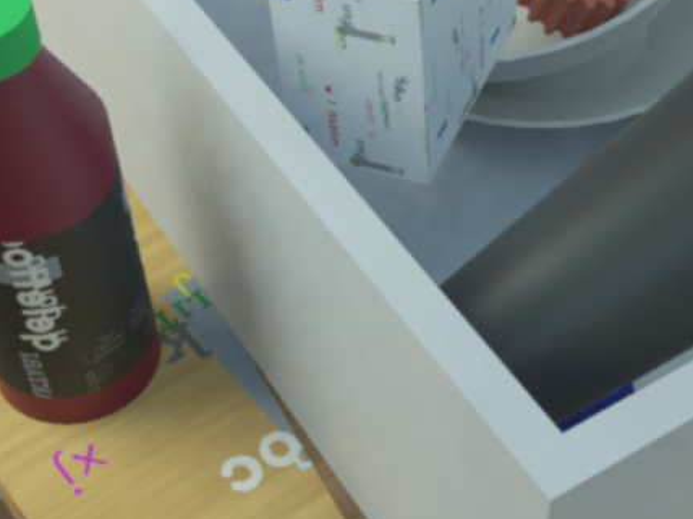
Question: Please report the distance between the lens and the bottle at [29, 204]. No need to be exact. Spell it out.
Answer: thirty-eight centimetres

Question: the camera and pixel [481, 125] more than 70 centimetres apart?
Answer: nope

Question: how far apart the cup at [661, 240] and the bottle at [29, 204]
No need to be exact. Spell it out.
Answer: seventeen centimetres

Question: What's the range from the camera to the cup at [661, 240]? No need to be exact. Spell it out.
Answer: thirty-five centimetres

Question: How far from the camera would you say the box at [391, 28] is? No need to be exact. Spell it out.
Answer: forty centimetres

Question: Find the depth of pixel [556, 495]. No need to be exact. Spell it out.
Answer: twenty-nine centimetres

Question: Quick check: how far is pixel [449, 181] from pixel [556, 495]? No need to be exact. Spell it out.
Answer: twenty-three centimetres

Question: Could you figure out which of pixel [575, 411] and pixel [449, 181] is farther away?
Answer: pixel [449, 181]

